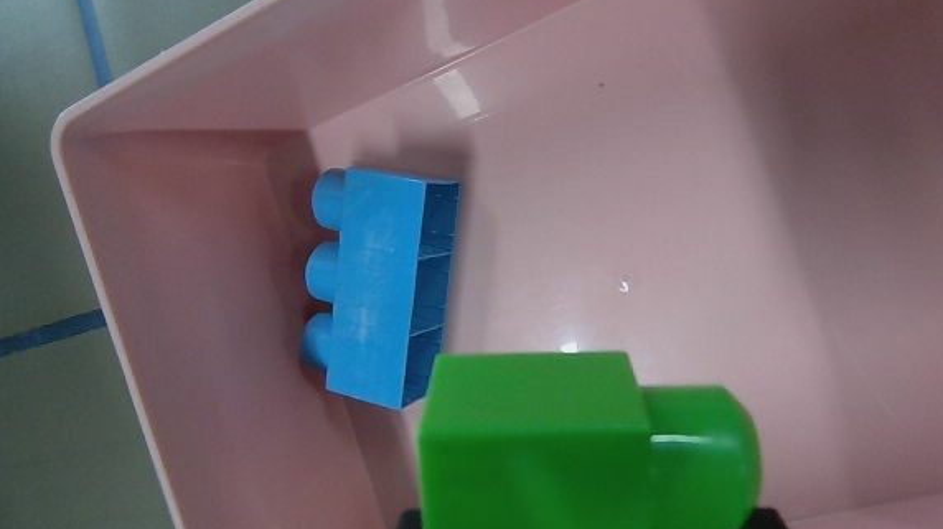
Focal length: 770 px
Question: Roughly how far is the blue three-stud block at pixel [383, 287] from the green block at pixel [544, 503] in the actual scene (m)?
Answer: 0.193 m

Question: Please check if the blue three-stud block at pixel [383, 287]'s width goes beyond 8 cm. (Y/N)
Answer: N

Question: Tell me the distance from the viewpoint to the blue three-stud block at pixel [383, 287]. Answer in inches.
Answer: 12.2 in

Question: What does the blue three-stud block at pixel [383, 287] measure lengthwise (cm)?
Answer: 9.4 cm

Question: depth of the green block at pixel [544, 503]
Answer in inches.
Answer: 5.1 in

